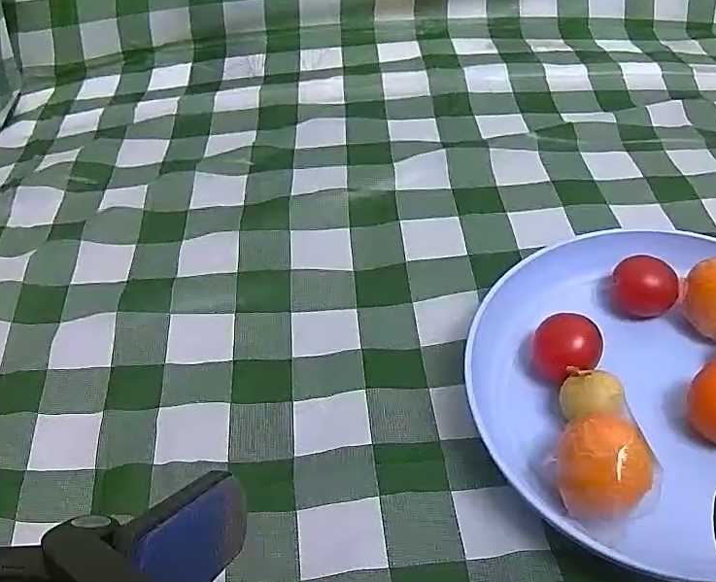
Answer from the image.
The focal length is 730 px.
Question: Measure the surface at column 704, row 98 to the surface at column 35, row 366, straight line.
Answer: 495 millimetres.

Question: Measure the surface at column 75, row 99 to the surface at column 203, row 366, straight line.
Answer: 325 millimetres.

Question: Measure the surface at column 698, row 52 to the surface at column 12, row 155, straight line.
Answer: 568 millimetres.

Question: Can you tell how far the surface at column 203, row 366 is from the camera?
Answer: 340 millimetres.

Question: What's the distance from my viewpoint to the surface at column 12, row 155?
Answer: 496 millimetres.

Question: Determine whether the surface at column 704, row 98 or the surface at column 35, row 366 is closer to the camera.
Answer: The surface at column 35, row 366.

Question: Looking at this photo, what's the depth of the surface at column 75, row 99?
Answer: 548 millimetres.

